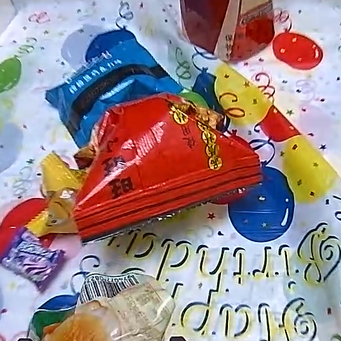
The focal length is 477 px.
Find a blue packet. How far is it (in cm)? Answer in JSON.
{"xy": [112, 86], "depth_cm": 31.0}
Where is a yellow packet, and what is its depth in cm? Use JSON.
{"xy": [58, 194], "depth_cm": 27.2}
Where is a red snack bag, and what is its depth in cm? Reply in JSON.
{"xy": [163, 169], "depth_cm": 24.3}
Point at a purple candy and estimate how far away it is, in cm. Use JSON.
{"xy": [33, 258], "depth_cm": 28.9}
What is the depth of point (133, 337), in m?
0.13
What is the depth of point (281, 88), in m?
0.32
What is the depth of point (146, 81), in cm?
31.0
